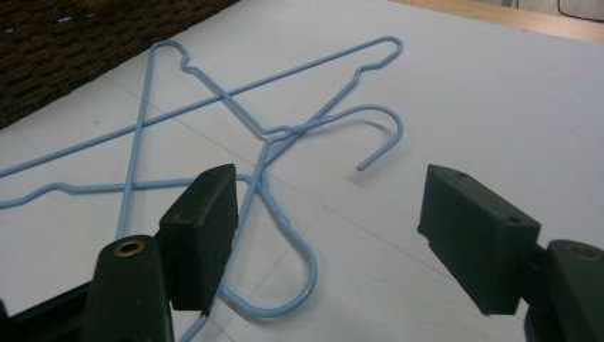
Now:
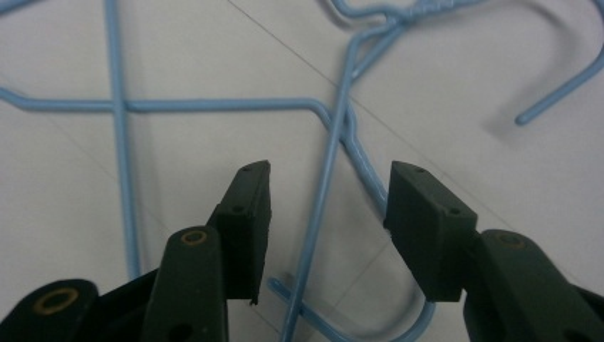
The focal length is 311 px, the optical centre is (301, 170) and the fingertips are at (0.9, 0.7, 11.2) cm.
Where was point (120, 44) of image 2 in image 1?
[137, 157]
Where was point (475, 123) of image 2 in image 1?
[341, 178]
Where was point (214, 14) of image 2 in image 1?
[193, 141]
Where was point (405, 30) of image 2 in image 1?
[297, 138]
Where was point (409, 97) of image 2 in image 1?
[301, 169]
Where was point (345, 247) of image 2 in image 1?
[260, 255]
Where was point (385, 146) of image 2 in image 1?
[287, 195]
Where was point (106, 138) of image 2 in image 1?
[115, 205]
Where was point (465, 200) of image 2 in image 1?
[339, 220]
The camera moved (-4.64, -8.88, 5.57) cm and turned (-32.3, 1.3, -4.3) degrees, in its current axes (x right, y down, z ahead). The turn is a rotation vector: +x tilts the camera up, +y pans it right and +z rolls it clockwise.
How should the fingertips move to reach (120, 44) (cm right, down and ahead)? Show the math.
In image 1: (137, 157)
Lens distortion: small
With the camera's turn undone = (137, 157) rotated by (32.3, -1.3, 4.3) degrees = (98, -65)
Parallax in y = -65 - 44 = -109 px
Pixels from centre = -65 - 170 = -235 px
Depth = (focal length · move down - pixels from centre · move ahead) / parallax = (311 · (-8.88) - (-235) · 5.57) / (-109) = (-2761.68 - (-1308.95)) / (-109) = -1452.73 / (-109) = 13.3 cm
Right of the camera = (x - centre x) · depth / focal length = (120 - 301) · 13.3 / 311 = -7.7 cm
Down from the camera = (y - centre y) · depth / focal length = (44 - 170) · 13.3 / 311 = -5.4 cm
Offset = (right, down, depth) - fingertips = (-7.7, -5.4, 13.3) - (0.9, 0.7, 11.2) = (-8.6, -6.1, 2.1) cm
Between the fingers? no
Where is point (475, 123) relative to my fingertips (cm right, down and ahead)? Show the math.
In image 1: (341, 178)
Lens distortion: small
With the camera's turn undone = (341, 178) rotated by (32.3, -1.3, 4.3) degrees = (346, -12)
Parallax in y = -12 - 123 = -135 px
Pixels from centre = -12 - 170 = -182 px
Depth = (focal length · move down - pixels from centre · move ahead) / parallax = (311 · (-8.88) - (-182) · 5.57) / (-135) = (-2761.68 - (-1013.74)) / (-135) = -1747.94 / (-135) = 12.9 cm
Right of the camera = (x - centre x) · depth / focal length = (475 - 301) · 12.9 / 311 = 7.2 cm
Down from the camera = (y - centre y) · depth / focal length = (123 - 170) · 12.9 / 311 = -1.9 cm
Offset = (right, down, depth) - fingertips = (7.2, -1.9, 12.9) - (0.9, 0.7, 11.2) = (6.3, -2.6, 1.7) cm
Between the fingers? no
